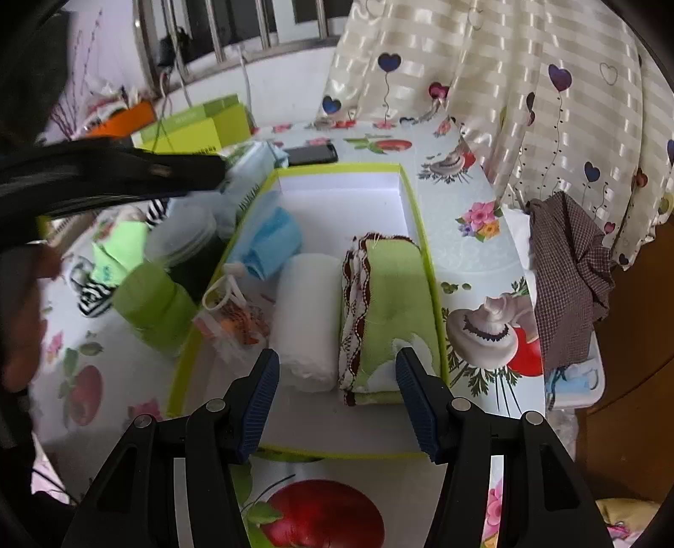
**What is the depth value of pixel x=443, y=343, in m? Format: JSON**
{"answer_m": 0.13}

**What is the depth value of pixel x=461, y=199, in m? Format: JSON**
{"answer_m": 0.26}

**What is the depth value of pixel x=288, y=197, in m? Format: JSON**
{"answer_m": 0.30}

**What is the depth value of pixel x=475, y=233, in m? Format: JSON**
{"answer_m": 0.22}

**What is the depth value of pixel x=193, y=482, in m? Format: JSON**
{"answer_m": 0.04}

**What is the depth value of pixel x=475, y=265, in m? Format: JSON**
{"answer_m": 0.20}

